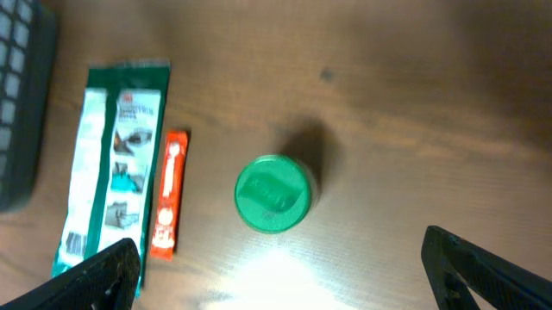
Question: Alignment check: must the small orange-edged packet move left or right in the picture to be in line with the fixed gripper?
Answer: right

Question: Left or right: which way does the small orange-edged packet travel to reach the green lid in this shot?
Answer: right

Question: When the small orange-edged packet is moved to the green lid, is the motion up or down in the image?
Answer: up

